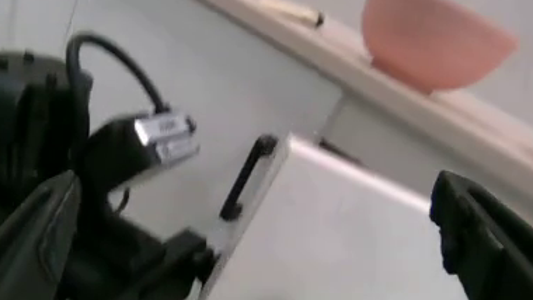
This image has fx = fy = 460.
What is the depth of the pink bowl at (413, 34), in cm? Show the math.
Physical size: about 12.5 cm
Endpoints: (364, 9), (487, 72)
Size in pixels = sqrt((487 - 364)^2 + (72 - 9)^2) = 138 px
Distance from the camera = focal length * physical size / size in pixels = 460 * 12.5 / 138 = 41.7 cm
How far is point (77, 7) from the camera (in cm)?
62.9
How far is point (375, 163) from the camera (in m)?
0.393
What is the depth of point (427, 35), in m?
0.382
